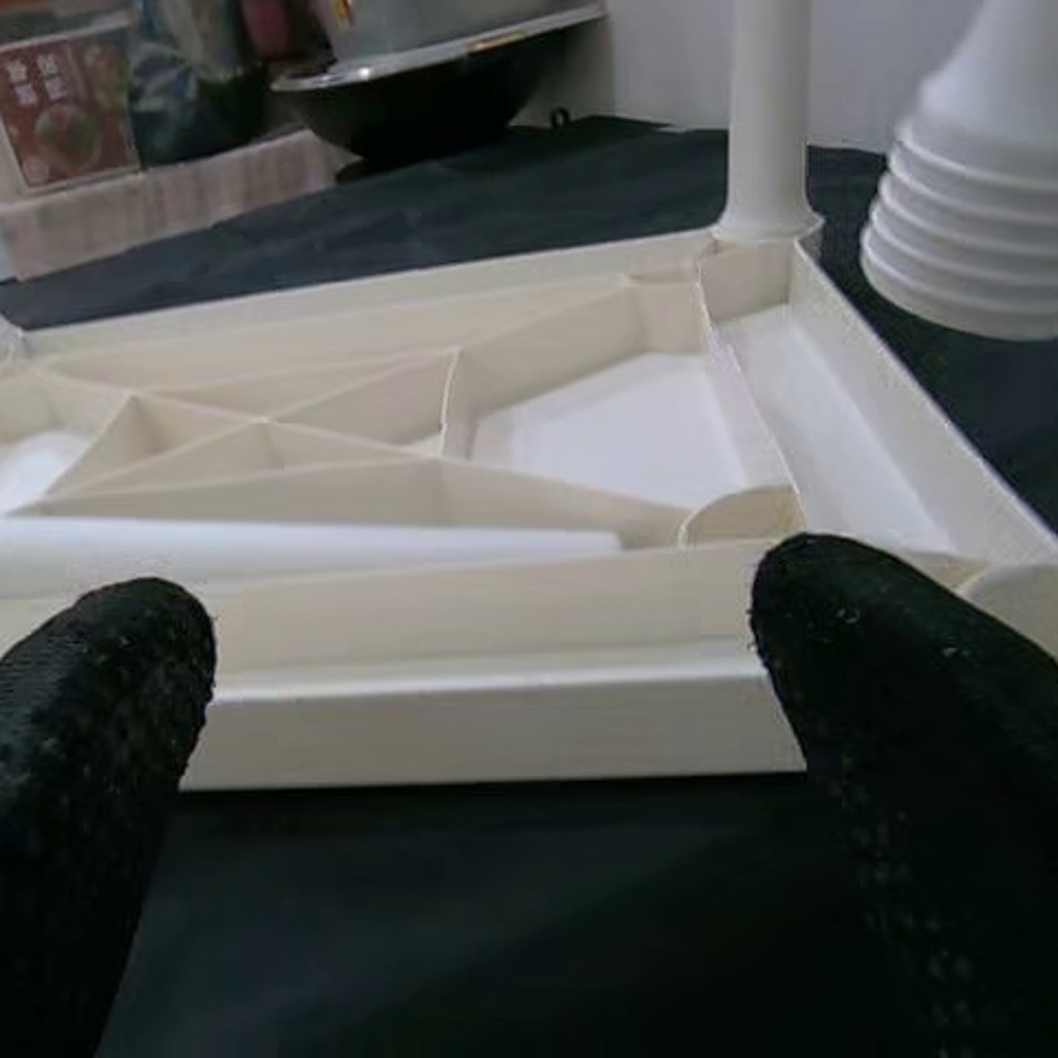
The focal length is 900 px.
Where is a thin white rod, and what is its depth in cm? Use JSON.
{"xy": [768, 208], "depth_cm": 42.0}
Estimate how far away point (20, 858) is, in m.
0.06
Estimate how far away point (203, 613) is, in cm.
10.1
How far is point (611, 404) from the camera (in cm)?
36.8
